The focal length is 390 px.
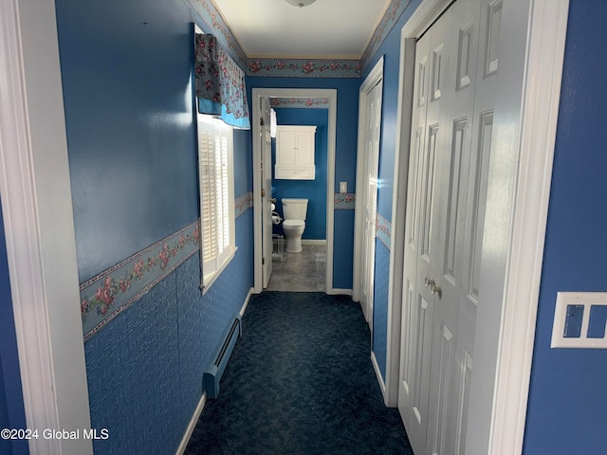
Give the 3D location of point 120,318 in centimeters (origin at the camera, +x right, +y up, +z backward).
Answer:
(-61, -30, -129)

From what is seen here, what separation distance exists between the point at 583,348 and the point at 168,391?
159 centimetres

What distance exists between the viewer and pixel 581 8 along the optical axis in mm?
729

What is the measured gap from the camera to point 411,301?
201 centimetres

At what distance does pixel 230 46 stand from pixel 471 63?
221 cm

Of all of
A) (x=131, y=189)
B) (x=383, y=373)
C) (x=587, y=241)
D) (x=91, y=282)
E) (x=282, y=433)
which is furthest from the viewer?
(x=383, y=373)

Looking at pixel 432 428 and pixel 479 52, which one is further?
pixel 432 428

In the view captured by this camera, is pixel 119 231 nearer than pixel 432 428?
Yes

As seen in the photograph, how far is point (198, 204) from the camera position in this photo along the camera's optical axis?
217 centimetres

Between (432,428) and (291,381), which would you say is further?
(291,381)

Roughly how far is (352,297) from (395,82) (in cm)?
242

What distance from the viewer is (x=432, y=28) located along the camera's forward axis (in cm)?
168

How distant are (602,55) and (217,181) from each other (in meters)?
2.19

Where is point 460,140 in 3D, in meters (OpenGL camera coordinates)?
(0.56, 0.31, -1.38)

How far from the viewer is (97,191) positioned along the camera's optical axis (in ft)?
3.71

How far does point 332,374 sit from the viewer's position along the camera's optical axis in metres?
2.64

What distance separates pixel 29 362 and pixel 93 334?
298 mm

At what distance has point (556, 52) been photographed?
0.74 m

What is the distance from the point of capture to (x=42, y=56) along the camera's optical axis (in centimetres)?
79

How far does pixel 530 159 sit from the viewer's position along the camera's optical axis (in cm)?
77

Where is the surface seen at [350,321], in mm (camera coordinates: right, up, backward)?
(426, -855, -3514)

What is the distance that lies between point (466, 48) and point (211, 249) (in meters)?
1.80

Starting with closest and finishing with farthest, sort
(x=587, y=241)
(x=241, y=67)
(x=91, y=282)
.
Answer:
(x=587, y=241) → (x=91, y=282) → (x=241, y=67)
